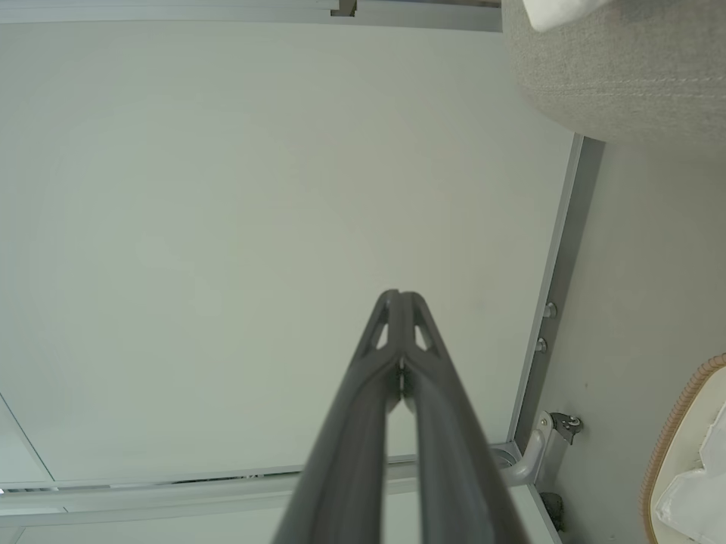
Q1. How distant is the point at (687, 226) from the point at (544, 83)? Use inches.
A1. 15.3 in

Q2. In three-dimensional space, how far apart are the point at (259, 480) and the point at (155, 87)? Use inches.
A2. 34.7 in

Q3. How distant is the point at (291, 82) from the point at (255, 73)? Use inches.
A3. 2.2 in

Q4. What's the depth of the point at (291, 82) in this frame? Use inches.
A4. 22.8 in

